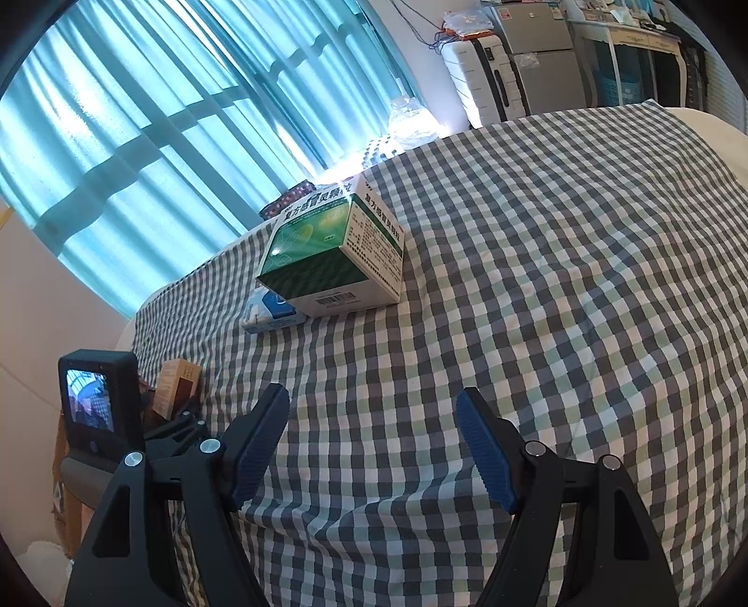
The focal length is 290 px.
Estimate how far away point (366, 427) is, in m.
0.174
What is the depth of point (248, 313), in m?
0.258
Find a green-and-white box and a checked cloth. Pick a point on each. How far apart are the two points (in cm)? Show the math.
Green-and-white box: pixel (337, 252), depth ≈ 16.5 cm
Checked cloth: pixel (538, 280), depth ≈ 16.3 cm
Gap in the image plane ≈ 12.8 cm
Depth gap = 16.5 - 16.3 = 0.2 cm
Distance = sqrt(gap in the image plane^2 + depth gap^2) = sqrt(12.8^2 + 0.2^2) = 12.8 cm
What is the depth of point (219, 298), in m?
0.358
